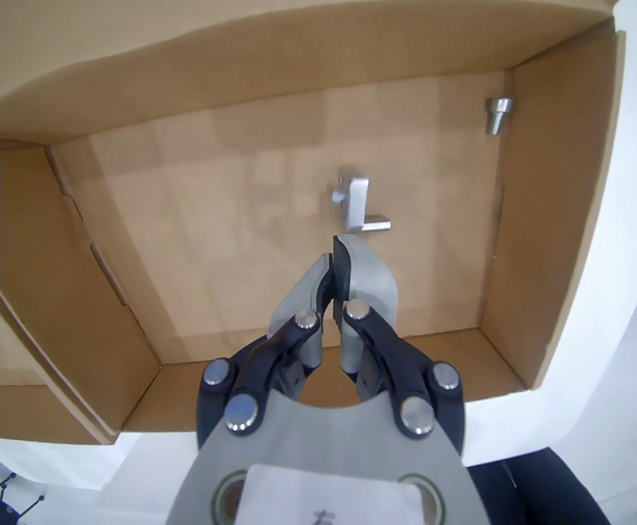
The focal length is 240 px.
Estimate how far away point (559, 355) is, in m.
0.251
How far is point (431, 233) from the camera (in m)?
0.179
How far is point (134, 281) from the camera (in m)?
0.178
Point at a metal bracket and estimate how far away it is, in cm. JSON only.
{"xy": [355, 185], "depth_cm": 13.4}
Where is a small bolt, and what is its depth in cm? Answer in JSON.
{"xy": [500, 106], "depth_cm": 14.1}
